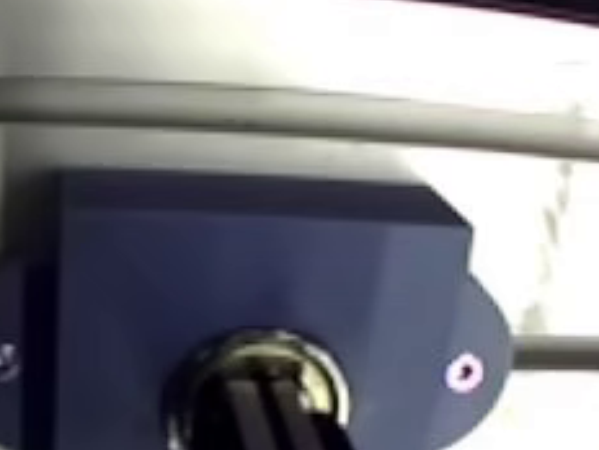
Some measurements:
1. distance from camera to point (174, 402) in inches? Reply in plain English.
The range from the camera to point (174, 402) is 7.0 inches.
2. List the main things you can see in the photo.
Blue housing, metal ring, screws, grey rods, dark gripper fingers
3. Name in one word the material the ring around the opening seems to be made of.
Metal
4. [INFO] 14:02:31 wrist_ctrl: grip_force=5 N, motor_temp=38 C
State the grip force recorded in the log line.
5 N
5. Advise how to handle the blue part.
Hold it by its flat outer sides and keep clear of the round opening.
